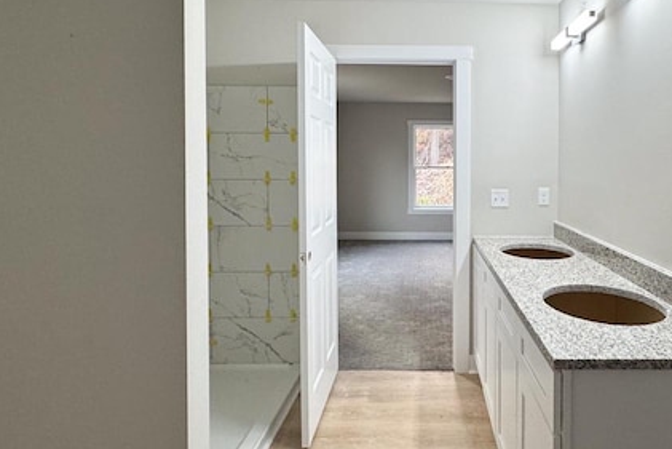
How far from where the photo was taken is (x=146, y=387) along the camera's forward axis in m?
1.85

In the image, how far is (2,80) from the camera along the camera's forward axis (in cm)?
185

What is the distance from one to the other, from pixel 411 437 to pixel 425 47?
2.23 meters

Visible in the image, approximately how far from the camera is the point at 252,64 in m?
3.95

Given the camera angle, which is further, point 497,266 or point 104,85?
point 497,266

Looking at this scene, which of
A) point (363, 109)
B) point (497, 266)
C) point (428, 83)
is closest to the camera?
point (497, 266)

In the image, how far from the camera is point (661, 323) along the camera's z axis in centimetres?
184

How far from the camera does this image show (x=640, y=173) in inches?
100

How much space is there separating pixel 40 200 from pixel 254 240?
240cm

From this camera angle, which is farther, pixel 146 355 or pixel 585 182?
pixel 585 182

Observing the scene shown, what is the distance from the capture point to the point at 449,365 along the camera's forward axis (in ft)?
13.9

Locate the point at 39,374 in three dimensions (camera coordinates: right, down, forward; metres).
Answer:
(-0.82, 0.42, 1.87)

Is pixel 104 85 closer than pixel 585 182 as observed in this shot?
Yes

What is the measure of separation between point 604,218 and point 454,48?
1.44m

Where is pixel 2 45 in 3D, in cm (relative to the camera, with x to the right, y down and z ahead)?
(-89, -48, 185)

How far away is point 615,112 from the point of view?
2.87 metres

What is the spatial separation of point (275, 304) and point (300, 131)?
1.62 meters

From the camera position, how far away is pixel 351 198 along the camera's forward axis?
11.5 metres

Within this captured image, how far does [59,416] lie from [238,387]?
2045mm

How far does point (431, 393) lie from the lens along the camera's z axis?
12.0 feet

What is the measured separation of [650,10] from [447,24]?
5.33 feet

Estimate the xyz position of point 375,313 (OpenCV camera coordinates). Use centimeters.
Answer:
(36, 79, 578)

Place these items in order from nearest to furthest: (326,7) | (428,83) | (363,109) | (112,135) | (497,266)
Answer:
(112,135) → (497,266) → (326,7) → (428,83) → (363,109)
